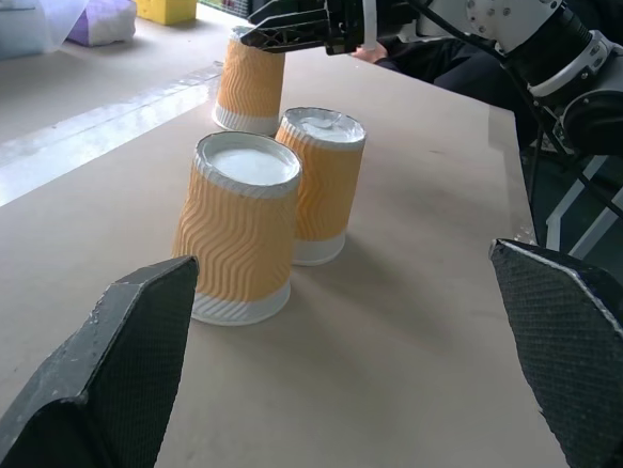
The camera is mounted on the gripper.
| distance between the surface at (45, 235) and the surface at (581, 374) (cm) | 26.0 |
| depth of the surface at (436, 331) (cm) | 25.3 |
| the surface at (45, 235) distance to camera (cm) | 23.9 |
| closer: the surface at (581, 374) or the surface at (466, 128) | surface at (581, 374) |
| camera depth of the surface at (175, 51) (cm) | 53.7 |
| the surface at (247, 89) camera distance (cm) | 37.8 |
